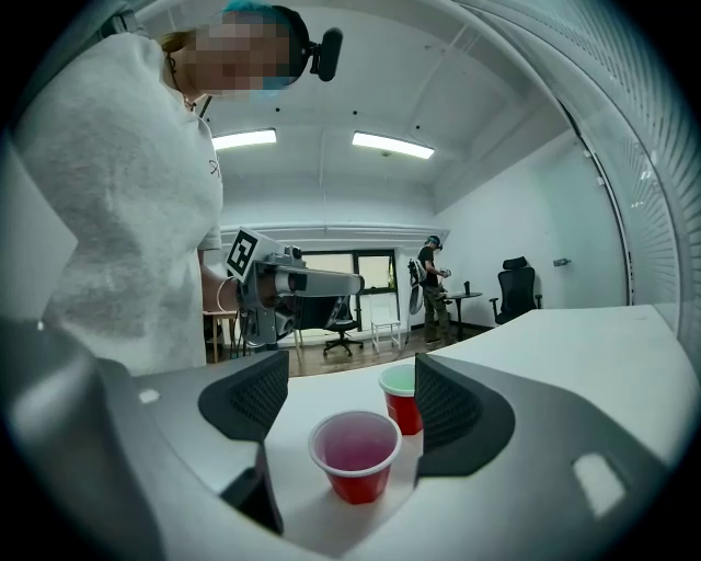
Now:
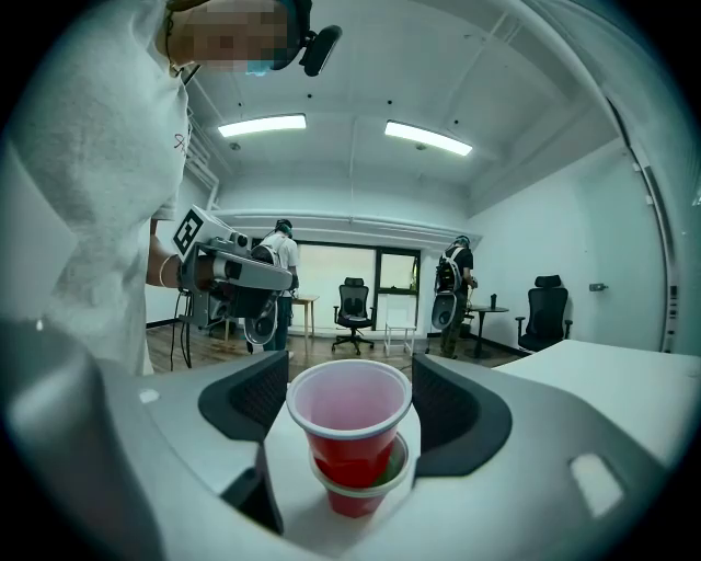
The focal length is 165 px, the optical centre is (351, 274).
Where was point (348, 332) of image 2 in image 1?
[337, 336]
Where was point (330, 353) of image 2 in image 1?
[322, 359]
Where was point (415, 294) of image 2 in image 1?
[394, 291]
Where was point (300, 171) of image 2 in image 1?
[271, 184]
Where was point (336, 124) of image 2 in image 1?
[305, 136]
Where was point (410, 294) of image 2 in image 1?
[389, 291]
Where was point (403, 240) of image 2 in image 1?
[377, 242]
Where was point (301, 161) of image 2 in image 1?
[271, 174]
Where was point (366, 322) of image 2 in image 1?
[352, 324]
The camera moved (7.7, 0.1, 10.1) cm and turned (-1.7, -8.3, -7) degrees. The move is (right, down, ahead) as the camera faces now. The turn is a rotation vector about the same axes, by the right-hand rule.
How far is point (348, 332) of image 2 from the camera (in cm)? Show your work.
In image 1: (337, 336)
Lens distortion: small
Corrected for the turn = (337, 336) rotated by (1.7, 8.3, 7) degrees = (354, 330)
Shift in x = 354 - 348 = 6 px, too small to triangulate
Depth by eye: about 314.9 cm
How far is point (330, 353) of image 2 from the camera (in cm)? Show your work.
In image 1: (322, 359)
Lens distortion: small
Corrected for the turn = (322, 359) rotated by (1.7, 8.3, 7) degrees = (337, 349)
Shift in x = 337 - 330 = 7 px, too small to triangulate
Depth by eye: about 231.4 cm
